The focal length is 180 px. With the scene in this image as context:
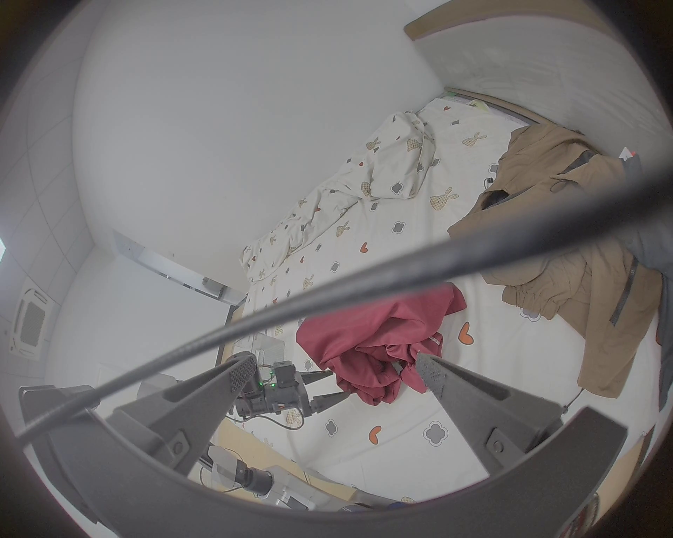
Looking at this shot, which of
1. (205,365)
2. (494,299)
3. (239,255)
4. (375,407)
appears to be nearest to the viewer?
(494,299)

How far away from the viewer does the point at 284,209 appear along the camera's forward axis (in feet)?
4.30

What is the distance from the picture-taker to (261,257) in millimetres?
1338

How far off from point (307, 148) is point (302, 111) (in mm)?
216

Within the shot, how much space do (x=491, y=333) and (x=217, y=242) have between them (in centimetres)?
203.7

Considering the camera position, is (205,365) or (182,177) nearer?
(182,177)

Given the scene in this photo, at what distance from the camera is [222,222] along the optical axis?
142.8 centimetres

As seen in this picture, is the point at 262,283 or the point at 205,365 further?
the point at 205,365

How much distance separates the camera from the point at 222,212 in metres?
1.34

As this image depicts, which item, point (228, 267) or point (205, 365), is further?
point (205, 365)

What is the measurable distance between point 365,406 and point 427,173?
2.340 feet

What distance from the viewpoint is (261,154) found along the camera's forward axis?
3.215 feet

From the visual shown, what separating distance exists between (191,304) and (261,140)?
308.3 centimetres

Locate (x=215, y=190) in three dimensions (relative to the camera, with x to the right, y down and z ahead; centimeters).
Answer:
(-92.9, -61.0, 117.2)

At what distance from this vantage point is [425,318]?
0.873ft

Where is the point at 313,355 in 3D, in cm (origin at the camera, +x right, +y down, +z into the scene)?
(-4.2, 16.2, 32.3)

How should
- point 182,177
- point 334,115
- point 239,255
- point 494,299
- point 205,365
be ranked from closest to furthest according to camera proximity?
point 494,299
point 334,115
point 182,177
point 239,255
point 205,365

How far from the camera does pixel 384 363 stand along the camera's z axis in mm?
340

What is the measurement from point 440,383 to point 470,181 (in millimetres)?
552

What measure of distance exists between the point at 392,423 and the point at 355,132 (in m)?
1.24

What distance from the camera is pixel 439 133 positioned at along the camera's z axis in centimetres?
56.9

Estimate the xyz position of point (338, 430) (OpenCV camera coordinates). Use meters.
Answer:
(0.007, 0.418, 0.380)

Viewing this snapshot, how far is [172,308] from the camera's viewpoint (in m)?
2.38
